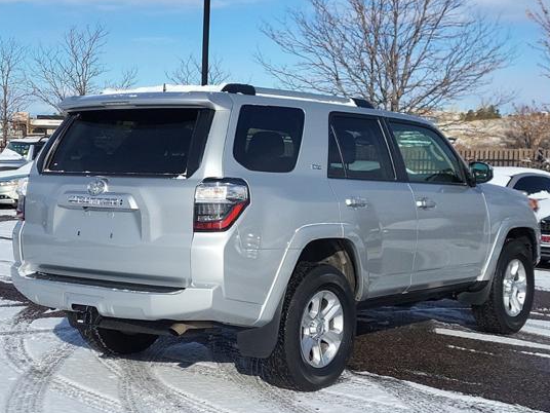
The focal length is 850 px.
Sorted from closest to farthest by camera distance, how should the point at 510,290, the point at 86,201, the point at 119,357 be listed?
the point at 86,201 → the point at 119,357 → the point at 510,290

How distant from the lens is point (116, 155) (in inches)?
215

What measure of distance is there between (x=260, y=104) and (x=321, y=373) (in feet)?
5.91

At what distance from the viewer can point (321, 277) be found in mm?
5565

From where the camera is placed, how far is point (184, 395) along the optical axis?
5.41 metres

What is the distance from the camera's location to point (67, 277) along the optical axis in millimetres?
5530

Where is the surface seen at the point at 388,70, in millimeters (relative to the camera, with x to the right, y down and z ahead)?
(2853, -3421, 21544)

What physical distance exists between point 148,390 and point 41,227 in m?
1.29

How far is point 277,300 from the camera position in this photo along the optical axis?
525 centimetres

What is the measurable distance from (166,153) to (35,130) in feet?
145

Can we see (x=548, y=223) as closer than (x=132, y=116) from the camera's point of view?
No

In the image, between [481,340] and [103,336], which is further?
[481,340]

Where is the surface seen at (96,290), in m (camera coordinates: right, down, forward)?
(-1.09, 0.51, 5.23)

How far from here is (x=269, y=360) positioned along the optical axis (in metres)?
5.46

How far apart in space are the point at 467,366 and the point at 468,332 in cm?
138

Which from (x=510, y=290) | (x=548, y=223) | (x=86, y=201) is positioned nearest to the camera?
(x=86, y=201)

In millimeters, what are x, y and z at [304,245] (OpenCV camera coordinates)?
(184, 243, 5389)

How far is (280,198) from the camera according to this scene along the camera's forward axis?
526cm

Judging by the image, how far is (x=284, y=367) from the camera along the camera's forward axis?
538cm

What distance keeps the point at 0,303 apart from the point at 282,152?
417 centimetres

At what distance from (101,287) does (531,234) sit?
4.54 meters

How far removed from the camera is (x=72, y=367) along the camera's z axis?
603 cm

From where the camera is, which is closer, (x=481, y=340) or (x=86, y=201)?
(x=86, y=201)
